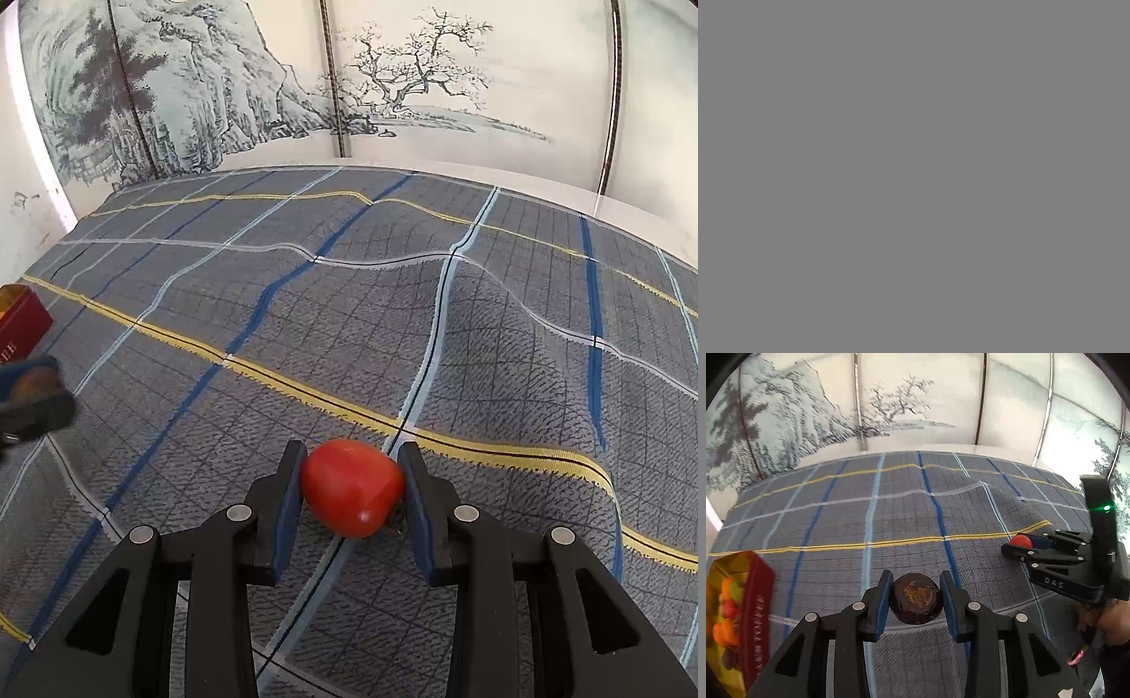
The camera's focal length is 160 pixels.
Prompt: Who's farther from the camera here, the plaid cloth at column 891, row 517 or the dark brown round fruit at column 917, row 601?
(1) the plaid cloth (2) the dark brown round fruit
Response: (1)

Prompt: Which object has the greater depth, the spot at pixel column 836, row 564 or the spot at pixel column 1006, row 539?
(1) the spot at pixel column 836, row 564 (2) the spot at pixel column 1006, row 539
Response: (2)

Prompt: please estimate depth for the spot at pixel column 970, row 494
(1) 1.263 m (2) 0.282 m (3) 0.597 m (4) 0.133 m
Response: (2)

Prompt: How far are the spot at pixel column 836, row 564 and the plaid cloth at column 891, row 517 from each other?
(1) 0.057 m (2) 0.105 m
Response: (2)

Prompt: camera to the spot at pixel column 1032, row 535 distance pls
(1) 0.186 m (2) 0.089 m
Response: (1)

Prompt: ok so the spot at pixel column 916, row 467 and the spot at pixel column 819, row 587, which one is further away from the camera in this shot
(1) the spot at pixel column 819, row 587 (2) the spot at pixel column 916, row 467
Response: (2)

Prompt: How far from the spot at pixel column 1032, row 535 is the spot at pixel column 948, row 577?
(1) 0.164 m (2) 0.284 m
Response: (1)

Prompt: How much distance separates the camera from the spot at pixel column 948, row 577?
(1) 0.102 m (2) 0.223 m
Response: (1)

